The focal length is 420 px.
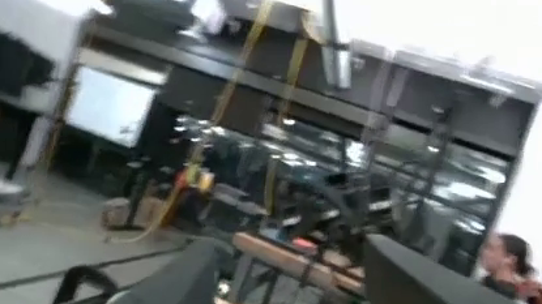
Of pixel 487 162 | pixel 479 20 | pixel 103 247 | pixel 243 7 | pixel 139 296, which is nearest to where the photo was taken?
pixel 139 296

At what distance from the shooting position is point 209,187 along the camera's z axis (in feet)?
16.253

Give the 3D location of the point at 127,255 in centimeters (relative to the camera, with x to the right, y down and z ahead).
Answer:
(-149.1, 106.9, 425.0)

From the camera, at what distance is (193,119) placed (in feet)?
16.481

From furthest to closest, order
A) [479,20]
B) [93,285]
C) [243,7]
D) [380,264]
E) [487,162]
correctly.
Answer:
[243,7] → [487,162] → [479,20] → [93,285] → [380,264]

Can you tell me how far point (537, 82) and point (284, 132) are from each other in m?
2.616

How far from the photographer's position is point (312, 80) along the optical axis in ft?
16.446

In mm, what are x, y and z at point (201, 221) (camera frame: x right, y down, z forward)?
(-839, 838, 5035)

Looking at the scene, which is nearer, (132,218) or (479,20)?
(479,20)

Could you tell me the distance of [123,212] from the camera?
17.007ft

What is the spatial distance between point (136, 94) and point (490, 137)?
4003 millimetres

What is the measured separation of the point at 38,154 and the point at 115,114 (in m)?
1.003

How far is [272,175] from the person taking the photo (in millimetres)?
4943

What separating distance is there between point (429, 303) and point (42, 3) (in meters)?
5.503

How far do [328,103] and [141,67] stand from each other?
227.0 cm

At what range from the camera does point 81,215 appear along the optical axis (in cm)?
504.3

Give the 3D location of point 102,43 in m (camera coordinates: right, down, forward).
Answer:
(-2.056, -1.316, 5.143)

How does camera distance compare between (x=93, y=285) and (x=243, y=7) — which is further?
(x=243, y=7)

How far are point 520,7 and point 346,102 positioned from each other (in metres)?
1.913

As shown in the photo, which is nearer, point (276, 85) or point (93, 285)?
point (93, 285)

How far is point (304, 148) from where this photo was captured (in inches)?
195.09

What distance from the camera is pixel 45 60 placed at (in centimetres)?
434.2

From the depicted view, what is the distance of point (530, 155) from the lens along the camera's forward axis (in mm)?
4255
